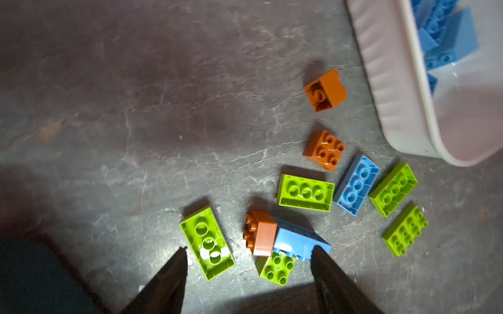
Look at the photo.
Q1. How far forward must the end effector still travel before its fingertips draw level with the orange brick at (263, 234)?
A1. Approx. 5.9 cm.

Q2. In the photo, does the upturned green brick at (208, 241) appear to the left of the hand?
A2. Yes.

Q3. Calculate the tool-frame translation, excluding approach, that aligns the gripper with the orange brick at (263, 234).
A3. Right: 1.4 cm, down: 5.1 cm.

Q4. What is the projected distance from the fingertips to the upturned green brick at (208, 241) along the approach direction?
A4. Approx. 6.4 cm.

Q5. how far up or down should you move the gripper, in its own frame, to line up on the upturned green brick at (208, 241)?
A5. Down: 6.7 cm.

